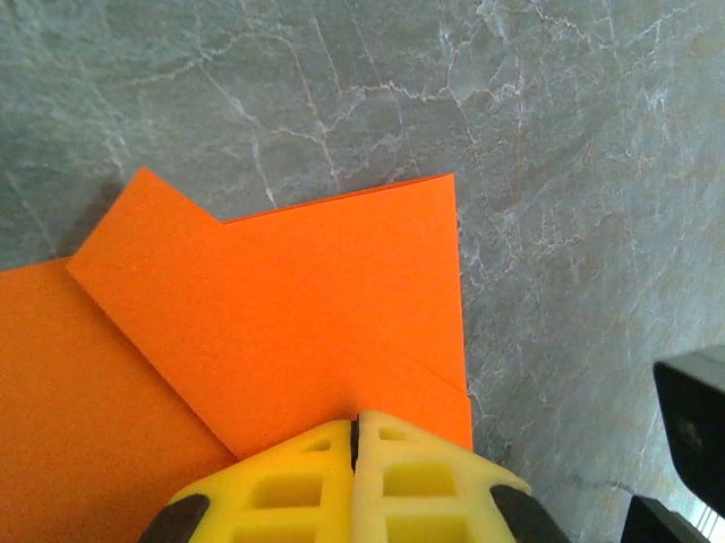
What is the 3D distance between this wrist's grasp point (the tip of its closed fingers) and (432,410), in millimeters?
21

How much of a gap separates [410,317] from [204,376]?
4.7cm

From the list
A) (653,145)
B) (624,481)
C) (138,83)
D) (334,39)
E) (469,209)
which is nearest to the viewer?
(138,83)

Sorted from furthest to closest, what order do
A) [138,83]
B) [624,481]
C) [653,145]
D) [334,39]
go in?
[624,481] → [653,145] → [334,39] → [138,83]

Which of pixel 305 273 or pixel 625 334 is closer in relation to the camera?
pixel 305 273

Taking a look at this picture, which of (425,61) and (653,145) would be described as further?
(653,145)

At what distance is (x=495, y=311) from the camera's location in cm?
12.9

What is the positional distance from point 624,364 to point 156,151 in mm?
228

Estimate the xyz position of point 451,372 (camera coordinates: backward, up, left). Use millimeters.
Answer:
(-111, -25, -24)

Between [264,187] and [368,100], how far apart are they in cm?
3.0

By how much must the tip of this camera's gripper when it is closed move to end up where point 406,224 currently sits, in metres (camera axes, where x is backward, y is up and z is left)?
(-0.002, 0.045, -0.009)

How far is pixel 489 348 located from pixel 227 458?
0.08m

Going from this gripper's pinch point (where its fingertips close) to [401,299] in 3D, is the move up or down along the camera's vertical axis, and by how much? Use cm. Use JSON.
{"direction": "up", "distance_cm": 2.9}

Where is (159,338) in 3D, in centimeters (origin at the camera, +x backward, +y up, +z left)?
(-6.4, -1.0, 2.8)

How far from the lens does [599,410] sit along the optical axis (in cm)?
19.8

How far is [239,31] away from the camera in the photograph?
70 mm

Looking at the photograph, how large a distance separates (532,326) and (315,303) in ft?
0.30

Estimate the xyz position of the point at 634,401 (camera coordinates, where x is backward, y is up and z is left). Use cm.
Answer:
(-23.2, -6.8, -14.6)

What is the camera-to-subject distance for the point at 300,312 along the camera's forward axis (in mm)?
79

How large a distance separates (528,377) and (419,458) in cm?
9.0

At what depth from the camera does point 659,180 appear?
0.22 metres

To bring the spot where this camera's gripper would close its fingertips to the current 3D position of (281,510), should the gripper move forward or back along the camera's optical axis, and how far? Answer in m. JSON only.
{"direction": "back", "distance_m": 0.033}

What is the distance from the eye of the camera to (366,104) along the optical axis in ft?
0.29

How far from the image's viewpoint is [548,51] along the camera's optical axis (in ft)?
0.44

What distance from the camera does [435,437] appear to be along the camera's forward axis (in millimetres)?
79

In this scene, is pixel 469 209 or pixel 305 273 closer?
pixel 305 273

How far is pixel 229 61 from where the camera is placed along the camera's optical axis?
6.9 cm
